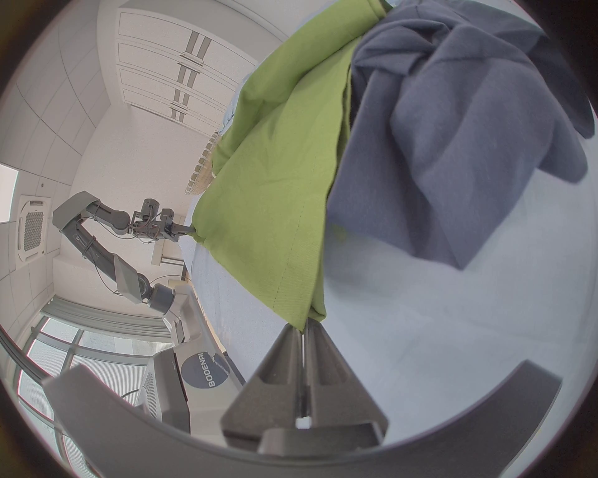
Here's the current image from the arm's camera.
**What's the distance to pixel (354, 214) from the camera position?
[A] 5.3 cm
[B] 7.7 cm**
B

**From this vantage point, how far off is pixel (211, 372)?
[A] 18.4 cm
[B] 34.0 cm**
A

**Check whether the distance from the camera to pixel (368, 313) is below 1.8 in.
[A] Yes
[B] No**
B

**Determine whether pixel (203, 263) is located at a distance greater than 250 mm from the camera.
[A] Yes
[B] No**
A

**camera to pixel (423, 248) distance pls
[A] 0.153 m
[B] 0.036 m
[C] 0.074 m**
C

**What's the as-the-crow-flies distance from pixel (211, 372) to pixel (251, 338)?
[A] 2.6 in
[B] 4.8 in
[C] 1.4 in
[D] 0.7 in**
B

